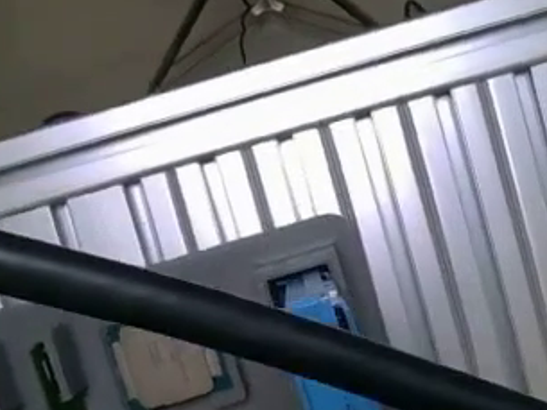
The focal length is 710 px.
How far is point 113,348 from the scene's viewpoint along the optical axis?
33.8cm

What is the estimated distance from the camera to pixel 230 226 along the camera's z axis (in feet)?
1.160

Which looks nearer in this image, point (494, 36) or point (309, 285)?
point (309, 285)

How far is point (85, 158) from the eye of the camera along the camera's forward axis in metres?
0.362

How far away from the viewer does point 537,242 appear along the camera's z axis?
346 mm

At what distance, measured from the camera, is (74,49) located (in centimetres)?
120.8

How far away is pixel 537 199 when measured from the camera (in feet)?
1.135

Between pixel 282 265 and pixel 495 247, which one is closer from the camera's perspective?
pixel 282 265

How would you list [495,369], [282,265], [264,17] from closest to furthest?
[282,265], [495,369], [264,17]

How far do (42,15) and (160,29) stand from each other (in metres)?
0.202

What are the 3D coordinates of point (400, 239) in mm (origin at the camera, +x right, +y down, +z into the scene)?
(64, 17, 350)

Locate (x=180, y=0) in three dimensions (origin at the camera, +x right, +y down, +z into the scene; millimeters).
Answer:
(-153, -336, 1199)

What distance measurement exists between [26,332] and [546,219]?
264 millimetres

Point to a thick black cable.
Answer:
(259, 332)

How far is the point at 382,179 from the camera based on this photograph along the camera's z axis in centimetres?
35.1

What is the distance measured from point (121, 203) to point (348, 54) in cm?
13.5

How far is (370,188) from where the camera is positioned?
0.351 metres

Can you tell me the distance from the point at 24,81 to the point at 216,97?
95.2 cm
